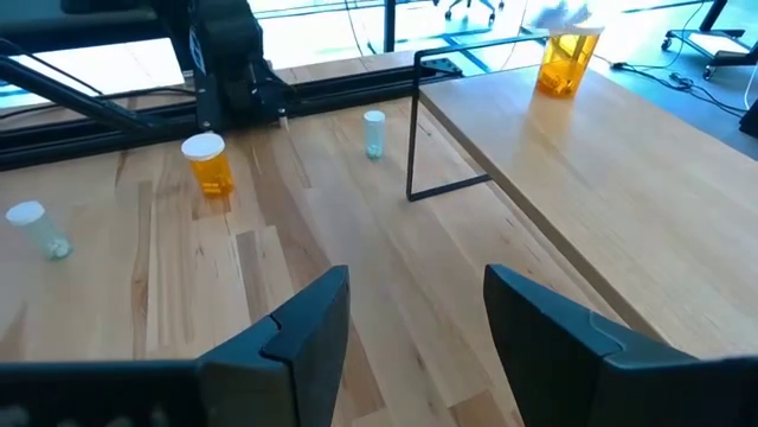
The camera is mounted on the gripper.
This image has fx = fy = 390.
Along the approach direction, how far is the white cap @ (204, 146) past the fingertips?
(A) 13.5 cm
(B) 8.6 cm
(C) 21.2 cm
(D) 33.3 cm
D
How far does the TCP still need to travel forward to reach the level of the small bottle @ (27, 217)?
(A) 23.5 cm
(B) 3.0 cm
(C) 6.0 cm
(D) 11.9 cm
A
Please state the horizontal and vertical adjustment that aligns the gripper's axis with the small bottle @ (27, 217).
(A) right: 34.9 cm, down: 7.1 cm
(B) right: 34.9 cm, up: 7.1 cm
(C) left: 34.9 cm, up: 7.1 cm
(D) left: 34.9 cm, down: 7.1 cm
D
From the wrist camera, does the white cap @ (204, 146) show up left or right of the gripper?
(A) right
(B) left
B
